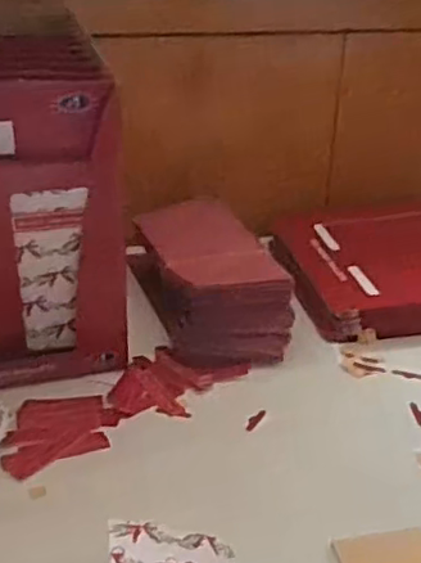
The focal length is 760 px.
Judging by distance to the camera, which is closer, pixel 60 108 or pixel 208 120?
pixel 60 108

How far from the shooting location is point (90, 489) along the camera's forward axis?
523 millimetres

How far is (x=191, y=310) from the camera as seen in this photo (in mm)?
651

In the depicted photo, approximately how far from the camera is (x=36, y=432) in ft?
1.867

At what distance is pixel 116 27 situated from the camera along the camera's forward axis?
0.773 metres

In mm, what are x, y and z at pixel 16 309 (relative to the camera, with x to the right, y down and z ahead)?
(-152, 22, 599)

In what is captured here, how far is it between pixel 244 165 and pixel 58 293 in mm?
334

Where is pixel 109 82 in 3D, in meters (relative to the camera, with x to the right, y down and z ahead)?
(-0.068, -0.133, 0.526)

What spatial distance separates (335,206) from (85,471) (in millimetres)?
483

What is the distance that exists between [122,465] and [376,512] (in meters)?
0.185

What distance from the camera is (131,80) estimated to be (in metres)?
0.798

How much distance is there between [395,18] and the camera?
828 mm

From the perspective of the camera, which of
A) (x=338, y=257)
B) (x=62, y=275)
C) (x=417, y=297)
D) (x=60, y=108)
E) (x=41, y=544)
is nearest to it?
(x=41, y=544)

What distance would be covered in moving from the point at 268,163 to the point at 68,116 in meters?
0.370

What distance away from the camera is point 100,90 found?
526mm

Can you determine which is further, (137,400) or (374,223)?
(374,223)

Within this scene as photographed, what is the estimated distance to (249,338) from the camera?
0.655 meters

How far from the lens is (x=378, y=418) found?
23.52 inches

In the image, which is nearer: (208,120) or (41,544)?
(41,544)

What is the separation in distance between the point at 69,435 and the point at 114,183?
0.189m

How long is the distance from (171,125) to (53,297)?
0.297m

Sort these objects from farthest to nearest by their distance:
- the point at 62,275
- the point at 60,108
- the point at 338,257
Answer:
the point at 338,257, the point at 62,275, the point at 60,108

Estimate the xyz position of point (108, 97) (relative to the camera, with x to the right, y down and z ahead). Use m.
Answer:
(-0.069, -0.124, 0.529)
